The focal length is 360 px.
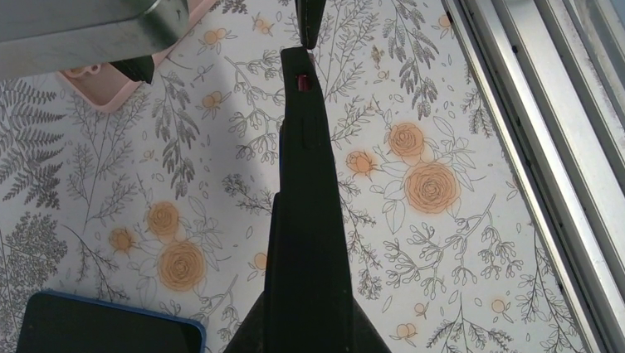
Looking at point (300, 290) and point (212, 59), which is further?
point (212, 59)

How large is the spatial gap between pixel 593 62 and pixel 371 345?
0.31 metres

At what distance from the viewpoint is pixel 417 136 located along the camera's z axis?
11.06 inches

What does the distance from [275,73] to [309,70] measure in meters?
0.17

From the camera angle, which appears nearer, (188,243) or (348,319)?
(348,319)

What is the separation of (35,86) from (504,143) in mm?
401

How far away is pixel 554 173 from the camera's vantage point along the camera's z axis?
268mm

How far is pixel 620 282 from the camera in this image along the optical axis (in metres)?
0.25

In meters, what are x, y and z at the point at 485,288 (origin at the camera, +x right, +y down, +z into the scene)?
(0.125, 0.081, 0.261)

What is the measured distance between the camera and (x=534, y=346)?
9.98 inches

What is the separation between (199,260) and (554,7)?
0.34m

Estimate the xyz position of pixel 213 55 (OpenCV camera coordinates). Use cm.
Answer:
(-8.4, -10.3, 30.4)

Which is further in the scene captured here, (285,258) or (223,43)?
(223,43)

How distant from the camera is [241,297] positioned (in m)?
0.27

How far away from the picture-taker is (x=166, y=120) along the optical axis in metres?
0.30

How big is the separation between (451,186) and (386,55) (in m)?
0.12

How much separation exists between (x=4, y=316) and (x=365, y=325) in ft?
1.15

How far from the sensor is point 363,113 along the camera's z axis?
0.29 meters

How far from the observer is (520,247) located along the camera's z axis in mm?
264

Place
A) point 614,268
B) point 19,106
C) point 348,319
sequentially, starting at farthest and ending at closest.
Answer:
point 19,106
point 614,268
point 348,319

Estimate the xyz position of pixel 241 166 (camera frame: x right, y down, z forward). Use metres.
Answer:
(-0.057, -0.008, 0.288)

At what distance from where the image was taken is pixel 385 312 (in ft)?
0.86

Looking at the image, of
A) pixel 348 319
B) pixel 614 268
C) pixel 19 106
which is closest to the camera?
pixel 348 319
